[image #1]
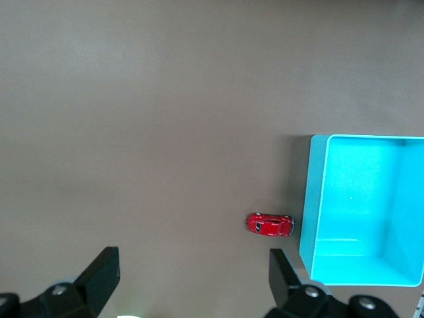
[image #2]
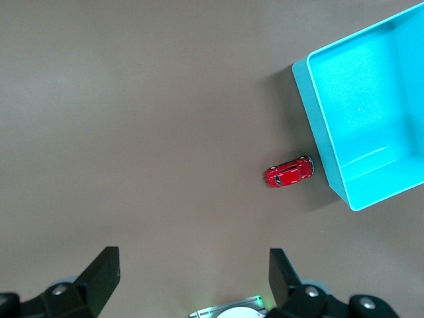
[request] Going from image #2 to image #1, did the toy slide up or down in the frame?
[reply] down
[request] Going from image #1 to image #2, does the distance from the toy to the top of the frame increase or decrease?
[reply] decrease
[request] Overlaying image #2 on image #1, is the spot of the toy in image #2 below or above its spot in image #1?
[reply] above
